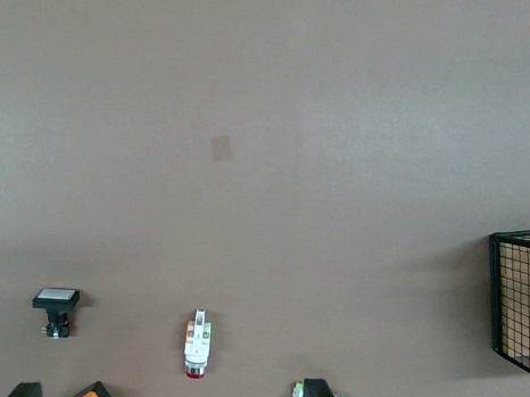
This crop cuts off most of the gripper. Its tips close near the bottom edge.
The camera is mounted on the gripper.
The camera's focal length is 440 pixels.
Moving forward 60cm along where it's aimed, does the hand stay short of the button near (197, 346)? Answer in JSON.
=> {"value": false}
